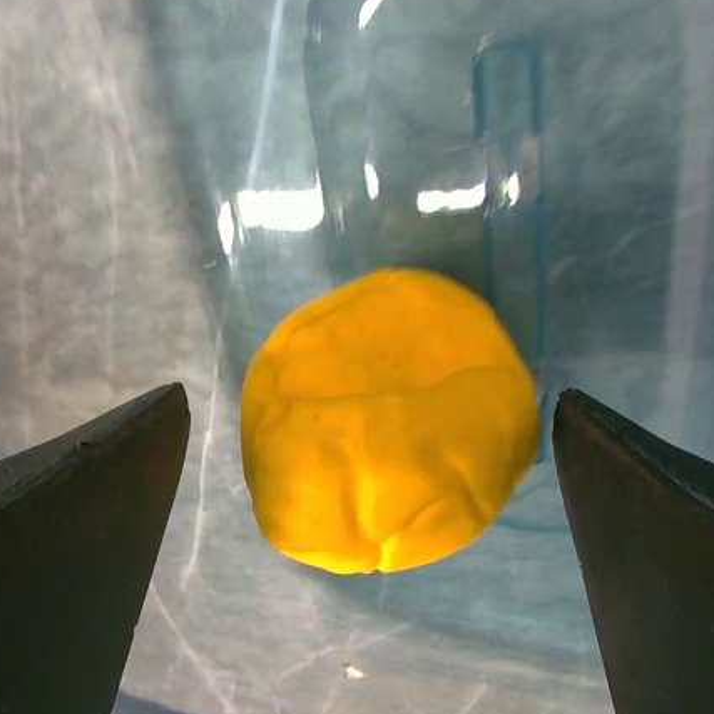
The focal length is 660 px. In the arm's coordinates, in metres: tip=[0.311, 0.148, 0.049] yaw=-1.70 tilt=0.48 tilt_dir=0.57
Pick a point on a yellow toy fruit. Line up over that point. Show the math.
Yellow toy fruit: at (393, 417)
Spot straight below the gripper: (365, 402)
Error right in the image ≈ 0.010 m
Error up in the image ≈ 0.005 m, ignoring height (the point only appears below the landing spot because of the viewpoint)
Image right, in the arm's axes = (cos(yaw), sin(yaw)) = (cos(-1.70), sin(-1.70)) = (-0.129, -0.992)
Image up, in the arm's axes = (-sin(yaw), cos(yaw)) = (0.992, -0.129)
Move = error right × image right + error up × image up = 0.010 × (-0.129, -0.992) + 0.005 × (0.992, -0.129) = (0.004, -0.011) m
New position = tip + move = (0.311, 0.148) + (0.004, -0.011) = (0.315, 0.137) m
Length of the move = √(0.004² + (-0.011)²) = 0.012 m
Lined up before moving (within 0.02 m)? 0.012 < 0.02, so yes
